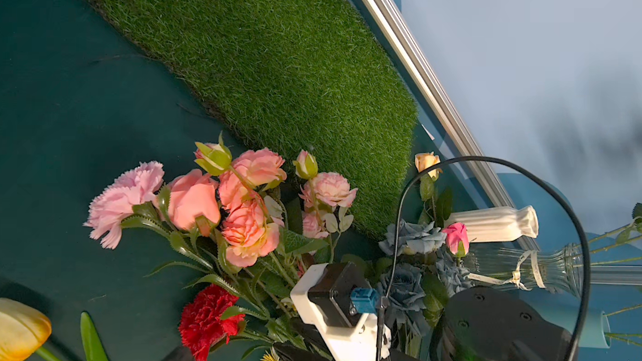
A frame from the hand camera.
Sideways distance, fingertips to the red carnation seen at (203, 329)?
12.7 centimetres to the left

Need to know: does aligning with the stem seen at (44, 352) require a leftward move of the jaws? Reply YES or NO.
YES

Looking at the gripper, is the pink carnation seen at (135, 186) off to its left or its right?
left

Does the TCP fall short of the yellow tulip seen at (7, 329) after 20 centimetres along its heading? Reply YES or NO.
NO

My hand camera: how far up or down to the stem seen at (44, 352) from my aim?
12.6 centimetres down

Is the tool tip left of the yellow tulip seen at (7, 329)? Reply YES or NO.
NO

